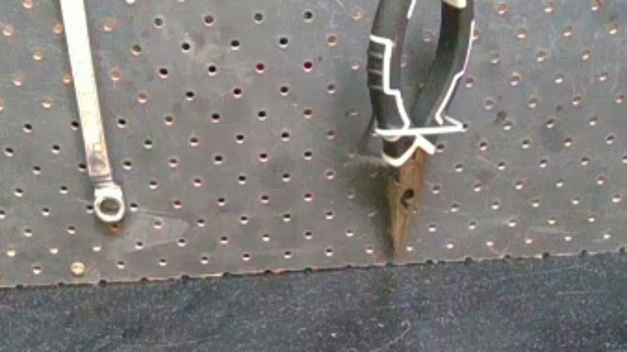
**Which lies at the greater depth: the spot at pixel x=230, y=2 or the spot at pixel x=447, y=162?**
The spot at pixel x=447, y=162

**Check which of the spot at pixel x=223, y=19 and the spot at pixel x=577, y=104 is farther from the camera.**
The spot at pixel x=577, y=104

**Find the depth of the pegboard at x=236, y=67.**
32.6 cm

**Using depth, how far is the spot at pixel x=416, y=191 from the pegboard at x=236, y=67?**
12.8 cm

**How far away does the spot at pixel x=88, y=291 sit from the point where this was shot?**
35.6 cm

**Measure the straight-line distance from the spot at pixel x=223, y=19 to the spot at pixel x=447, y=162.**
15.4 cm

